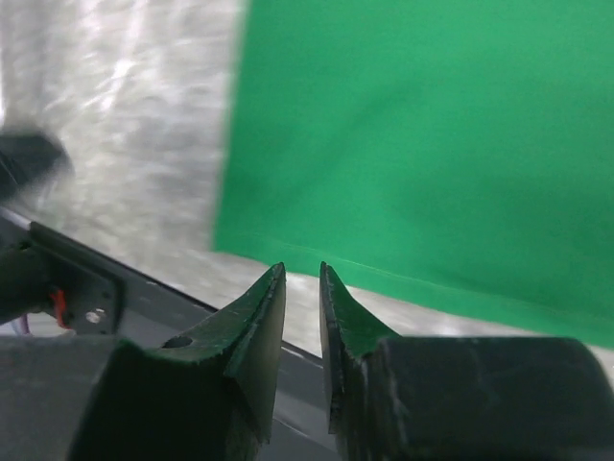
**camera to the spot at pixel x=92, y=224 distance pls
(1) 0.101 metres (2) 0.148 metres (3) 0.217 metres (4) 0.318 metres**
(4) 0.318 metres

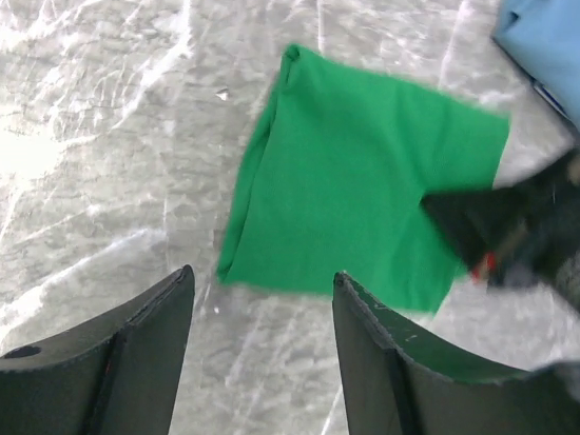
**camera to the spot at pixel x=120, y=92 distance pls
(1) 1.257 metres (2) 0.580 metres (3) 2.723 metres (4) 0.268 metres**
(4) 0.268 metres

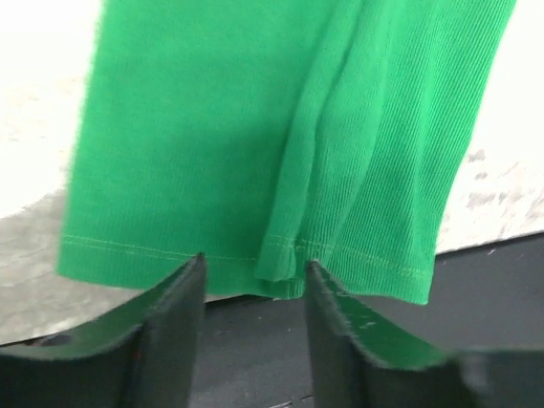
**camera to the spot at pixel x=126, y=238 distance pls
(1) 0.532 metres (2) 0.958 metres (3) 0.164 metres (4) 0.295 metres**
(3) 0.164 metres

